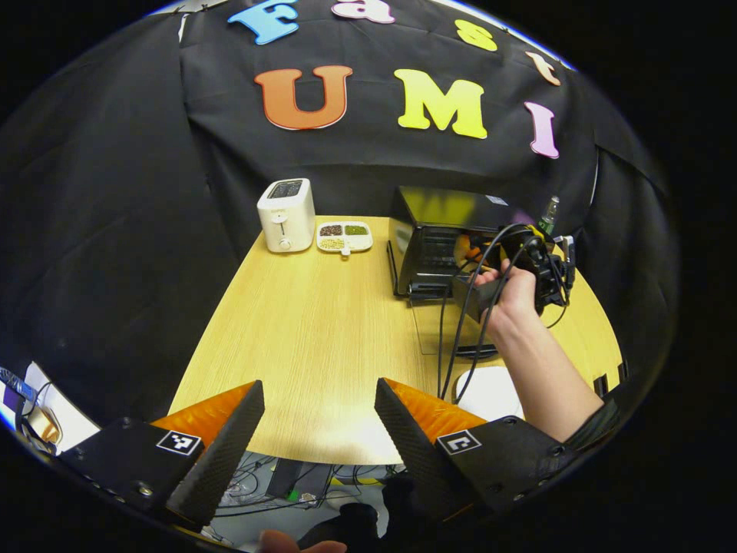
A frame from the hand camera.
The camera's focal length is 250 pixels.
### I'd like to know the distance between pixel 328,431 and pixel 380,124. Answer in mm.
It's about 909 mm.

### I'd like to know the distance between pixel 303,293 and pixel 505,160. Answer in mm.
It's about 916 mm.

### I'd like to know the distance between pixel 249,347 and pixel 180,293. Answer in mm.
It's about 475 mm.

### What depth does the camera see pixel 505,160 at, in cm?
Roughly 74.4 cm.

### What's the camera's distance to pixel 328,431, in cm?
Looks like 27.7 cm.

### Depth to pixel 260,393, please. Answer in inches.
Somewhere near 5.0 in.

